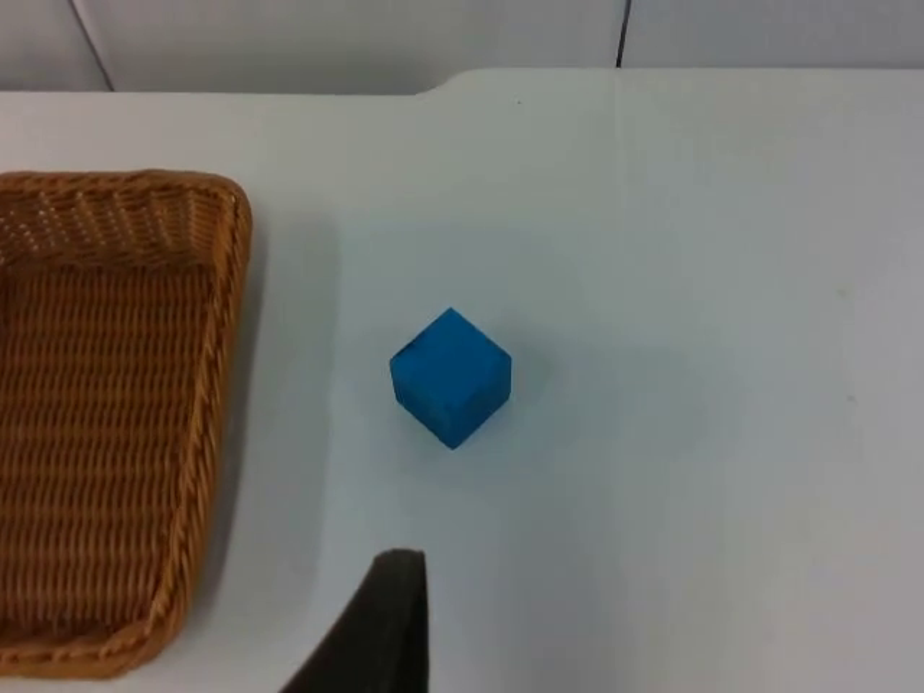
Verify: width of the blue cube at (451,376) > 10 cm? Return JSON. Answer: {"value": false}
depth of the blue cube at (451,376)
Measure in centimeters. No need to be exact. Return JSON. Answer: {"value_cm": 48}
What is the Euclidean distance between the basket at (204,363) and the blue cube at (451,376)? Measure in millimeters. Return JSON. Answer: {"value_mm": 133}
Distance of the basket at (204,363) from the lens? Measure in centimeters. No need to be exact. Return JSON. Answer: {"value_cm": 48}
